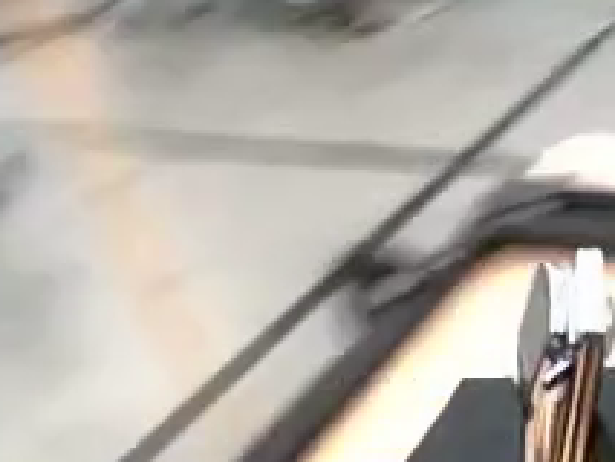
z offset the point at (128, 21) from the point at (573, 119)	2.48 meters
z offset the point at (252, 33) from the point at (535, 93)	1.60 meters
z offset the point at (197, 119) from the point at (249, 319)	1.45 meters
